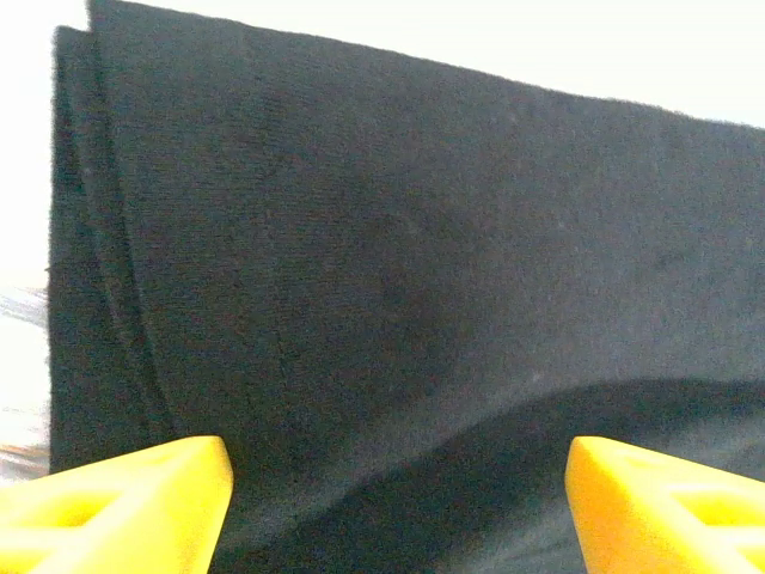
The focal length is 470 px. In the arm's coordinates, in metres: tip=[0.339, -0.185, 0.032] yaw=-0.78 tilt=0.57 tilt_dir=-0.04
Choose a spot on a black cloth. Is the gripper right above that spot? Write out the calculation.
Black cloth: pixel (391, 272)
Spot straight below the gripper: (365, 436)
Error right in the image ≈ 0.005 m
Error up in the image ≈ 0.037 m
Image right, in the arm's axes = (cos(yaw), sin(yaw)) = (cos(-0.78), sin(-0.78)) = (0.711, -0.703)
Image up, in the arm's axes = (-sin(yaw), cos(yaw)) = (0.703, 0.711)
Move = error right * image right + error up * image up = 0.005 * (0.711, -0.703) + 0.037 * (0.703, 0.711) = (0.030, 0.023) m
Target = tip + move = (0.339, -0.185) + (0.030, 0.023) = (0.369, -0.162) m
Distance to move = sqrt(0.030^2 + 0.023^2) = 0.038 m
Lined up (within 0.02 m)? 0.038 >= 0.02, so no
